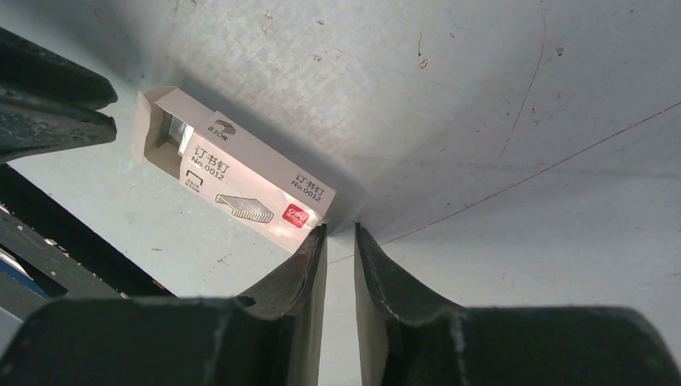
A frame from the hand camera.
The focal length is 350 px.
**Question:** How much jaw opening does the box require? Roughly is fine.
**Answer:** 0.03m

**Question:** The box: how long? Roughly is fine.
**Answer:** 0.07m

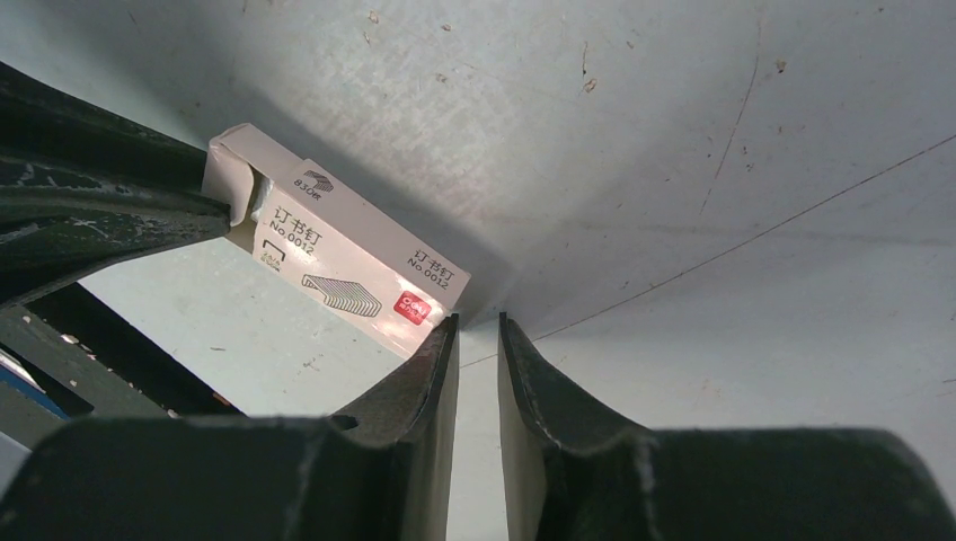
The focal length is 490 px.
**Question:** How much jaw opening does the small white box require? Roughly is fine.
**Answer:** 0.03m

**Question:** The small white box: how long? Roughly is fine.
**Answer:** 0.07m

